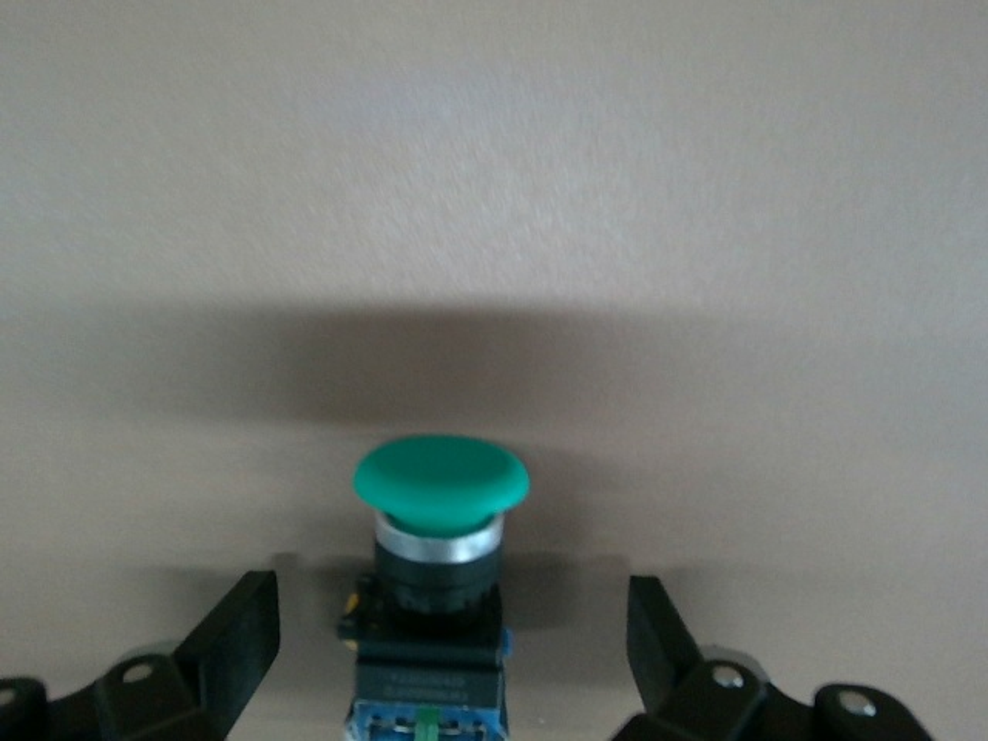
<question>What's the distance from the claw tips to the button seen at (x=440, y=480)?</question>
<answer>4.8 centimeters.</answer>
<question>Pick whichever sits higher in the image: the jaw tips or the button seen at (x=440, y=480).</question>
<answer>The button seen at (x=440, y=480).</answer>
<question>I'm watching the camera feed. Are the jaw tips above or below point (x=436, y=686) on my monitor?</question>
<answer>Above.</answer>
